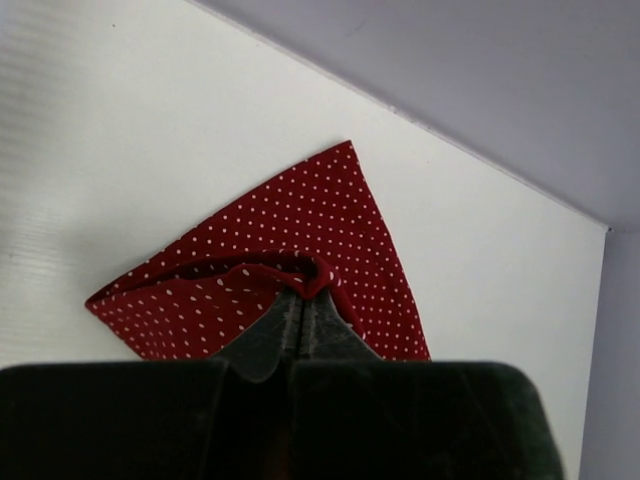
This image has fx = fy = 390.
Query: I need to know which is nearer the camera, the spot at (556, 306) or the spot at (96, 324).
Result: The spot at (96, 324) is closer.
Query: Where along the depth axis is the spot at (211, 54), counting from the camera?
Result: That's 35.5cm.
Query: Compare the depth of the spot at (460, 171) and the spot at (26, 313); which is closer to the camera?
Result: That would be the spot at (26, 313).
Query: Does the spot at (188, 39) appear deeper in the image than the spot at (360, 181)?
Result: No.
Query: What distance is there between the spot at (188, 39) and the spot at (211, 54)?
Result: roughly 2.2cm
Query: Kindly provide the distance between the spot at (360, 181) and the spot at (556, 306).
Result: I get 42.3cm.
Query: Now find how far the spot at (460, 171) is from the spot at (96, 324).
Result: I'd say 44.5cm.
